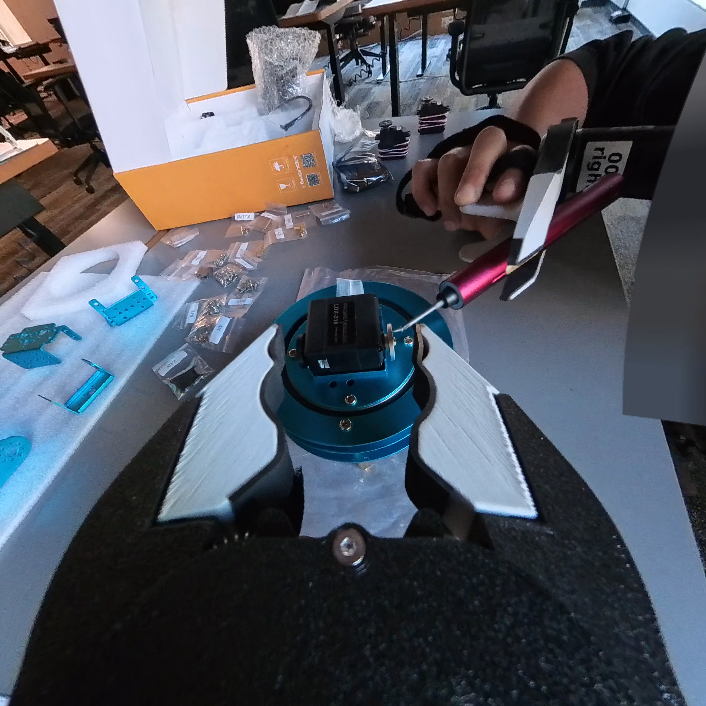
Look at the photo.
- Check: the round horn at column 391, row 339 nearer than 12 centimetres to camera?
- No.
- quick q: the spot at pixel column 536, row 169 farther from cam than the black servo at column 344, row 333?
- Yes.
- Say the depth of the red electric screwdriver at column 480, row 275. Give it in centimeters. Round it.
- 18 centimetres.
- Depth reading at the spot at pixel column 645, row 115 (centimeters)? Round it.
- 28 centimetres.
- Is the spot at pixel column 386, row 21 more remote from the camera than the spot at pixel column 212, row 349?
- Yes.
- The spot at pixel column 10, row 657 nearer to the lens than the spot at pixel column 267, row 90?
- Yes.
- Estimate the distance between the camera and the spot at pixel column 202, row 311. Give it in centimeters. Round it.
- 34 centimetres.
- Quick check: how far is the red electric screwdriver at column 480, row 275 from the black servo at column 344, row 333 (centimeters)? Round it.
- 9 centimetres.
